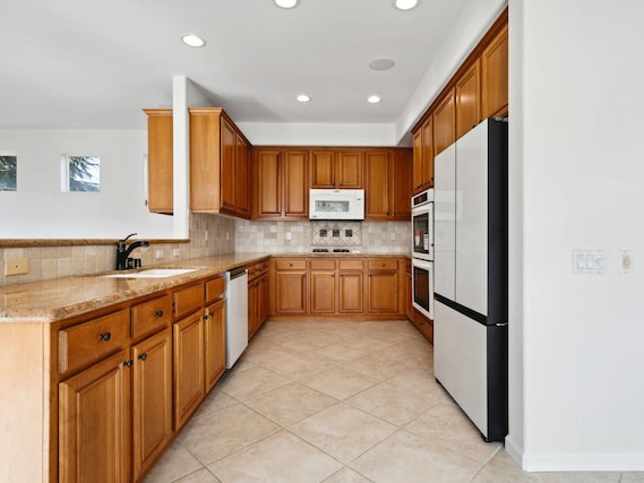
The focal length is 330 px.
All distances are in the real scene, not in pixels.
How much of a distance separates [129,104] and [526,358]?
4.79m

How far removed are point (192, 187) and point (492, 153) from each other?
2.70m

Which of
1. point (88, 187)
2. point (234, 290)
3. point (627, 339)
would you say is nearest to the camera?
point (627, 339)

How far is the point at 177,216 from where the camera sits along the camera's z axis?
3.26 metres

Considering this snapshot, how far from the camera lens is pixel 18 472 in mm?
954

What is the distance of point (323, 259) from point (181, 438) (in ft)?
8.96

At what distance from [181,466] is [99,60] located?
3.35 meters

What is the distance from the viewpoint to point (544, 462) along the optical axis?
151cm

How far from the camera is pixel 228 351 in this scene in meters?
2.60

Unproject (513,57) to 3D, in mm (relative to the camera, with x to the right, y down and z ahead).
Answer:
(948, -913, 1617)

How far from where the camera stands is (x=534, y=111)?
1.52 metres

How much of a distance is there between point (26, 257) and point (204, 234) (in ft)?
7.16

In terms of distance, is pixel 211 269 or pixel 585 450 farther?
pixel 211 269

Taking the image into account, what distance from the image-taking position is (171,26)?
2483mm

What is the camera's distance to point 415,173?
3.83 metres

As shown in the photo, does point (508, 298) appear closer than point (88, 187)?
Yes

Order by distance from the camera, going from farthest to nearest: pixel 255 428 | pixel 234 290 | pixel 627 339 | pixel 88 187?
pixel 88 187
pixel 234 290
pixel 255 428
pixel 627 339

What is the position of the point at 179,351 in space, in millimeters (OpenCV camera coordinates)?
(-741, 572, 1760)

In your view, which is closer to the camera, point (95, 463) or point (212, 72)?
point (95, 463)

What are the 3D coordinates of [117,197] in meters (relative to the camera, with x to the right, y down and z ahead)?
(-3.21, -0.69, 5.33)

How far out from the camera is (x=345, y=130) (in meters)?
4.62

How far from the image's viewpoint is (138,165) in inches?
209

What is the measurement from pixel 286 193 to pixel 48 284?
3.32m
